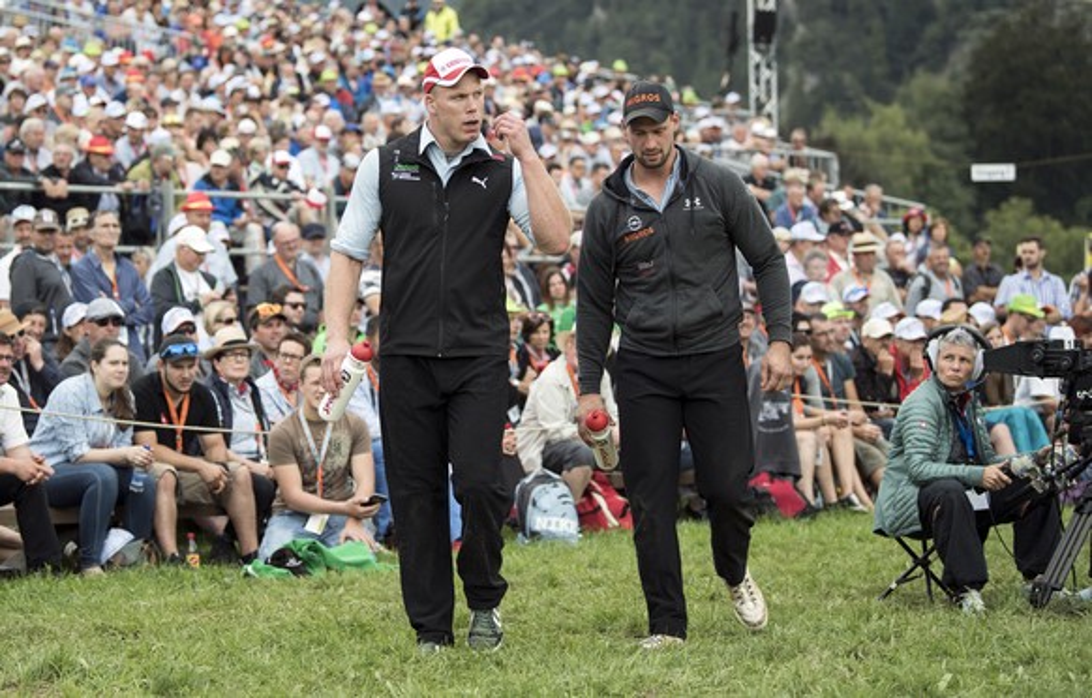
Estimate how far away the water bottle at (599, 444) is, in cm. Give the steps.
Edge pixels: (594, 409), (610, 471)
Real span ≈ 27.7 cm
Apparent span = √((610 - 594)² + (471 - 409)²) = 64 px
Focal length ≈ 1850 px
Distance from the camera = focal length × real span / apparent span = 1850 × 27.7 / 64 = 800.7 cm
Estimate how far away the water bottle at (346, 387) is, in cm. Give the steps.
Edge pixels: (367, 342), (325, 421)
Real span ≈ 35.9 cm
Apparent span = √((367 - 325)² + (421 - 342)²) = 89 px
Distance from the camera = focal length × real span / apparent span = 1850 × 35.9 / 89 = 746.2 cm
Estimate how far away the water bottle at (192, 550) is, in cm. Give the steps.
Edge pixels: (191, 532), (194, 568)
Real span ≈ 23.1 cm
Apparent span = √((194 - 191)² + (568 - 532)²) = 36 px
Distance from the camera = focal length × real span / apparent span = 1850 × 23.1 / 36 = 1187.1 cm
